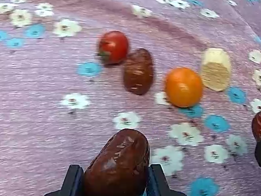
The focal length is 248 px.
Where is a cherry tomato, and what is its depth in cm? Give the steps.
Pixel: (113, 46)
Edge pixels: (113, 30), (113, 65)
Apparent span = 65 - 30 = 35 px
Physical span ≈ 3.1 cm
Depth = focal length × physical span / apparent span = 248 × 3.1 / 35 = 22.0 cm
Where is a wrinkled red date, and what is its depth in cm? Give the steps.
Pixel: (117, 172)
Edge pixels: (95, 156), (143, 192)
Apparent span = √((143 - 95)² + (192 - 156)²) = 60 px
Physical span ≈ 2.8 cm
Depth = focal length × physical span / apparent span = 248 × 2.8 / 60 = 11.6 cm
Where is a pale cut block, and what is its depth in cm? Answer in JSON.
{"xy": [215, 69], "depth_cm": 20.6}
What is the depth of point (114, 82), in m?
0.214
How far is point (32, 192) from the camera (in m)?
0.149
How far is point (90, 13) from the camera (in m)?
0.268
